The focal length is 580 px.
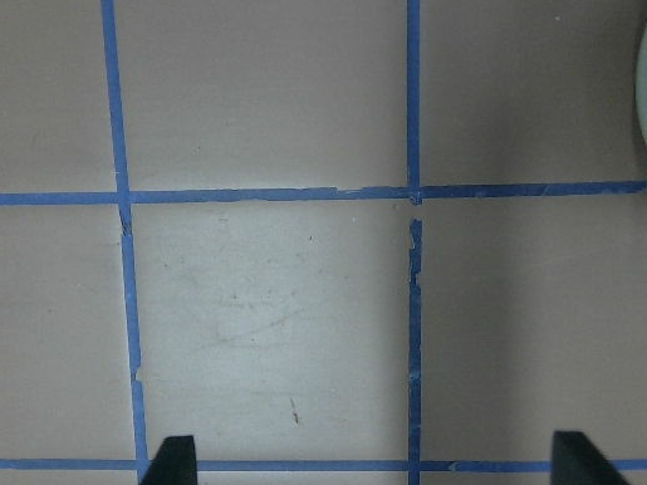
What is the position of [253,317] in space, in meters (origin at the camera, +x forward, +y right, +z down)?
(0.491, -0.059, 0.063)

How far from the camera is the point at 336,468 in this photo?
0.511 m

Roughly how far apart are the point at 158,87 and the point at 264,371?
0.249 m

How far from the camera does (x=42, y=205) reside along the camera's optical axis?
483 millimetres

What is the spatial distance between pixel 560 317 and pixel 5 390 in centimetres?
48.0

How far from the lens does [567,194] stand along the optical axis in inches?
18.26

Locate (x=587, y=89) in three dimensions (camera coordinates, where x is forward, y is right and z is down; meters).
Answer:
(0.450, 0.204, -0.118)

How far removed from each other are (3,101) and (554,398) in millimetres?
517

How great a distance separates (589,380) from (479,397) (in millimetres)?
93

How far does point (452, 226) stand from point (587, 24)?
184 mm

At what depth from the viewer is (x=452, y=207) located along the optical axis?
46.9 centimetres

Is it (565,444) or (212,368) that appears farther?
(212,368)

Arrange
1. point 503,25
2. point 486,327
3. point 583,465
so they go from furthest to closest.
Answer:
point 486,327 → point 503,25 → point 583,465

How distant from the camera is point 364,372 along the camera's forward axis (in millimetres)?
495

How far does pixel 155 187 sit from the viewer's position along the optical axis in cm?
47.6

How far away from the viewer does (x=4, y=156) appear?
0.477 metres

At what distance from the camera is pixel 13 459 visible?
1.712 ft

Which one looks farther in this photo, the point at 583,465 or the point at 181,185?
the point at 181,185

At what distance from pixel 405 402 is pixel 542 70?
0.291m

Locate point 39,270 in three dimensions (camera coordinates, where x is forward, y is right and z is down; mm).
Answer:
(492, -240, 24)

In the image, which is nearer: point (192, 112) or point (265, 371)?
point (192, 112)

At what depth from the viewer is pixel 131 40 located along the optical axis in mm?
458

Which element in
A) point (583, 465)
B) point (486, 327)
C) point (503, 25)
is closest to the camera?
point (583, 465)
